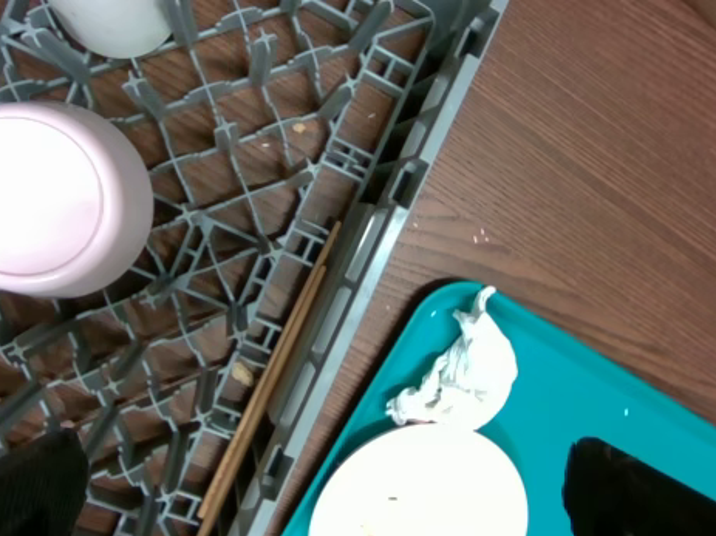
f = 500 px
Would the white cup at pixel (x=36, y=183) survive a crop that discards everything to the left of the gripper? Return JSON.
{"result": "no"}

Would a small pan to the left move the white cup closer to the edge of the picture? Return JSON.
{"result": "no"}

